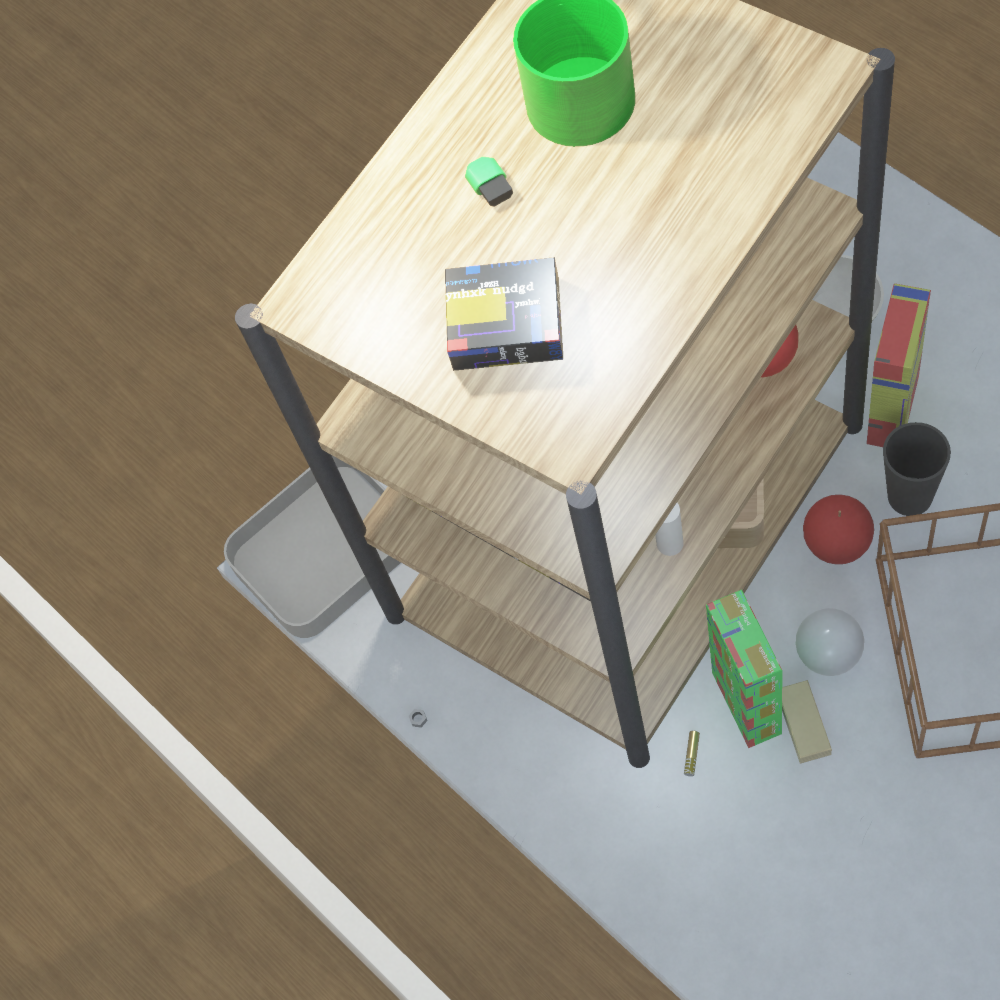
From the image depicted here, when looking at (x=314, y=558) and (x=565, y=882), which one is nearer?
(x=565, y=882)

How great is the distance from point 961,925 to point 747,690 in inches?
12.12

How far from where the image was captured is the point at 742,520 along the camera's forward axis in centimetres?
190.6

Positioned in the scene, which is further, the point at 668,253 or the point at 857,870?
the point at 857,870

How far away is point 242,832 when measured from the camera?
136.3cm

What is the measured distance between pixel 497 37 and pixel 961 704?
801 mm

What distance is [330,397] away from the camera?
289.4 centimetres

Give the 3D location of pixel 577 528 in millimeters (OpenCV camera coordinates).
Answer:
(55, 20, 1322)

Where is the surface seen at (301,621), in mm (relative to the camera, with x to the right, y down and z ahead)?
(-208, 127, 1941)

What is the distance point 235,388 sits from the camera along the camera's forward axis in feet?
9.594

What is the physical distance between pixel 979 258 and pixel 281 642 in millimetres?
1197

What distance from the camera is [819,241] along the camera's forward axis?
1583mm

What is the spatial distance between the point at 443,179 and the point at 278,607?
2.186ft

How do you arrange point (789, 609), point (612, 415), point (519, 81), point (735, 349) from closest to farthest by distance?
point (612, 415) < point (519, 81) < point (735, 349) < point (789, 609)

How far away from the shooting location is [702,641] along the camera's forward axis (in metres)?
1.858

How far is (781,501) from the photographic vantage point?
1.912 m

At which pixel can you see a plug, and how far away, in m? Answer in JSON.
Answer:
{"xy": [488, 180], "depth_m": 1.400}

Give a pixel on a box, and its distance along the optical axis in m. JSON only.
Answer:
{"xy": [745, 668], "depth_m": 1.663}

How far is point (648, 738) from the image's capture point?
1827 mm
